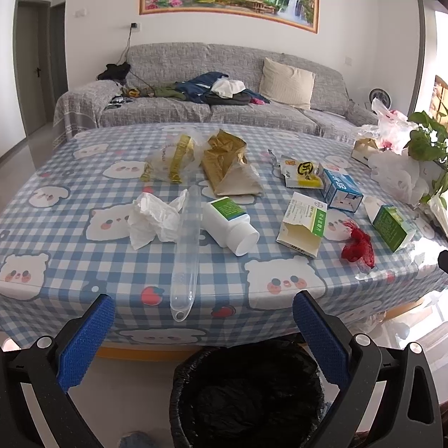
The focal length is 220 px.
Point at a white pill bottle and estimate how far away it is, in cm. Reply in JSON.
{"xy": [225, 221], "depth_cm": 24.5}
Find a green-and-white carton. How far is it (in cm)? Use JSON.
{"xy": [301, 232], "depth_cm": 27.1}
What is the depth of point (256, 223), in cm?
30.7
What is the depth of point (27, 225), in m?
0.281
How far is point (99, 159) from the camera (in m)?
0.444
